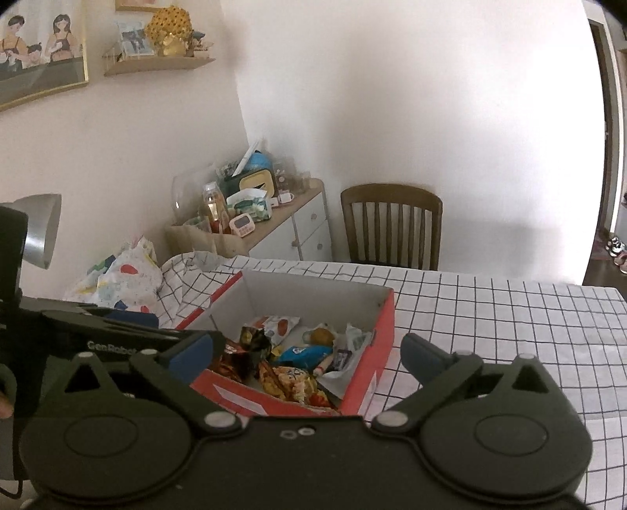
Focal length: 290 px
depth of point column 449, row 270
47.2 inches
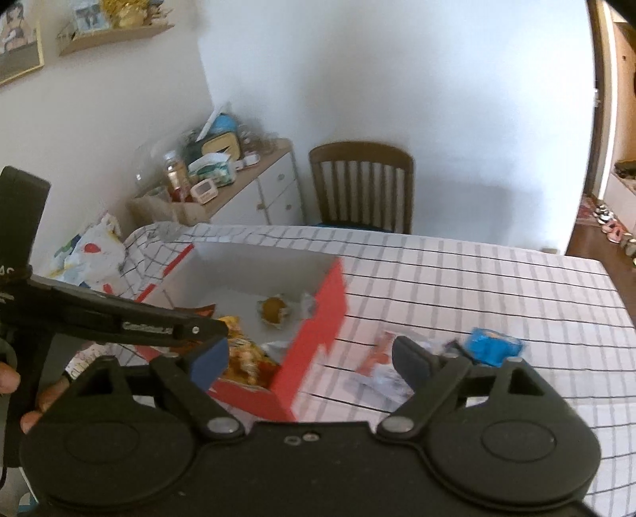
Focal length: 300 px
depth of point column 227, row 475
1.6 inches
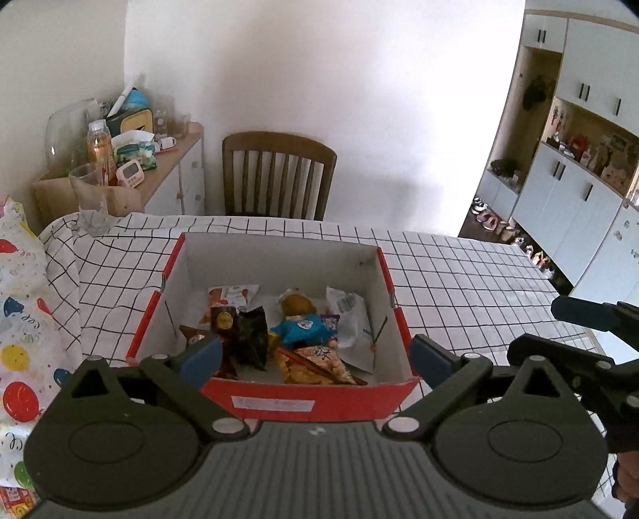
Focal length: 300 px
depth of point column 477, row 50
33.5 inches
